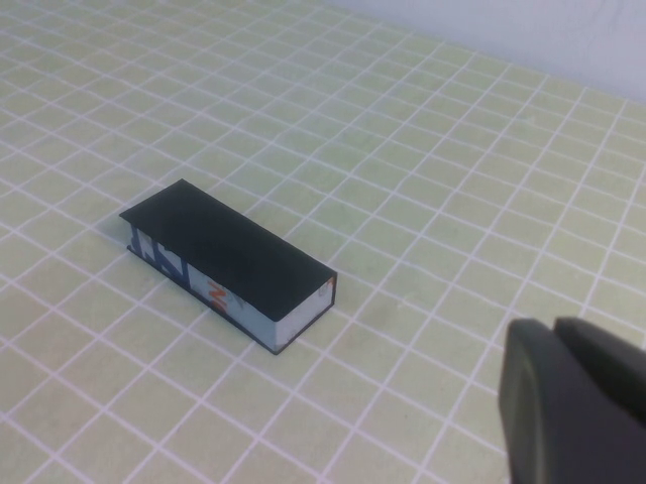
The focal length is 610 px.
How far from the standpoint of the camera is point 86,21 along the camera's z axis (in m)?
0.891

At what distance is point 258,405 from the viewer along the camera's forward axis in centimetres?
42.2

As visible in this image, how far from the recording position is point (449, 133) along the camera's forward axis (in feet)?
2.306

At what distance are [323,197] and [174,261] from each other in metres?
0.182

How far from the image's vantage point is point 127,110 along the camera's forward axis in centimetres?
71.6

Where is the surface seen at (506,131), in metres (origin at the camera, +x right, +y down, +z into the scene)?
(0.213, -0.143, 0.709)

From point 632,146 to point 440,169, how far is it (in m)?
0.229

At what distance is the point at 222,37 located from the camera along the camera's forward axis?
0.876 m

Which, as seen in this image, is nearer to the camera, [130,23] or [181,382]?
[181,382]

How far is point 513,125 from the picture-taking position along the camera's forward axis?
72.0 cm

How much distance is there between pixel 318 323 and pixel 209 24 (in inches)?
23.73

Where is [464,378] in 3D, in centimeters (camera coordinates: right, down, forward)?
(10.4, 9.0, 44.6)

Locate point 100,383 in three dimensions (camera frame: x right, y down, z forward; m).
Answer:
(-0.154, 0.090, 0.431)

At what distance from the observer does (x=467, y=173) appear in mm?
642

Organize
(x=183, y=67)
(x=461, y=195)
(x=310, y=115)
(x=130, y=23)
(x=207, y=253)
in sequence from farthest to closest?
(x=130, y=23), (x=183, y=67), (x=310, y=115), (x=461, y=195), (x=207, y=253)

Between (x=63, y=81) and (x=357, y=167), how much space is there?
0.393m

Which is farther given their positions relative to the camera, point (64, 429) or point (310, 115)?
point (310, 115)

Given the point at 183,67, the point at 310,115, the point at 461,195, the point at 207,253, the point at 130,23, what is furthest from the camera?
the point at 130,23

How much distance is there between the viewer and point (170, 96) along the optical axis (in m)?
0.745

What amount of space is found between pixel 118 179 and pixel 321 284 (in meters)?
0.275

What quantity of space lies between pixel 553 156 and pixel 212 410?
46.6cm

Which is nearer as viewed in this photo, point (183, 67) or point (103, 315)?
point (103, 315)

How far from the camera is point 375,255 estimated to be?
21.32 inches
